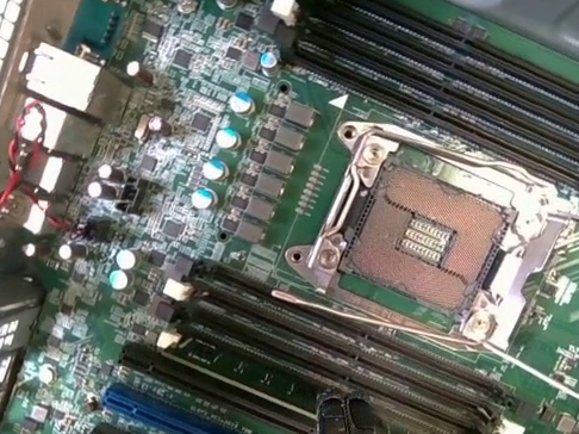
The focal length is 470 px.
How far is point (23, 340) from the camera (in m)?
0.204
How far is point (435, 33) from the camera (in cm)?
18.6
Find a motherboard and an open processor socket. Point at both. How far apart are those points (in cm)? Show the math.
Motherboard: pixel (226, 163), depth ≈ 19.7 cm
Open processor socket: pixel (430, 242), depth ≈ 19.8 cm
Offset in the image plane ≈ 9.2 cm
Depth offset = 19.8 - 19.7 = 0.1 cm
Distance = √(offset in the image plane² + depth offset²) = √(9.2² + 0.1²) = 9.2 cm
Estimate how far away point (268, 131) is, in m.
0.194
